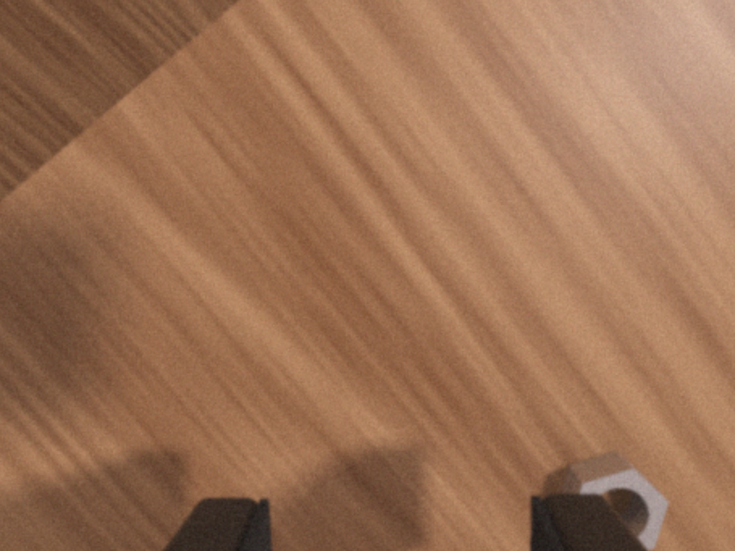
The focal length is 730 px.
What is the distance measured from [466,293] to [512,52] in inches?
1.70

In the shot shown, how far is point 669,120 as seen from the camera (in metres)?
0.130

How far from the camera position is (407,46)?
0.127 meters

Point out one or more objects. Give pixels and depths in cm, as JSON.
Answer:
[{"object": "nut", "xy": [621, 474], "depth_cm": 13.1}]

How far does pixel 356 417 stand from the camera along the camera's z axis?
0.138 m

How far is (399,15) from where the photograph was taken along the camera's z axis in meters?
0.126

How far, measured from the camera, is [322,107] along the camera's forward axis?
12.9 centimetres

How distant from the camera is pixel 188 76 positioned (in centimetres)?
12.7

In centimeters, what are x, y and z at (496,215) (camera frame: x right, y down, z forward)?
(2.3, -1.1, 13.2)

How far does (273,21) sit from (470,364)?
0.232 ft

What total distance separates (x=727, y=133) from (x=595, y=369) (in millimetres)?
48

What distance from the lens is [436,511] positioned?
14.1 cm

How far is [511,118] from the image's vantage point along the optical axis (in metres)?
0.129

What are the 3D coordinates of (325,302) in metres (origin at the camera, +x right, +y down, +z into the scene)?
(-0.008, 0.005, 0.134)
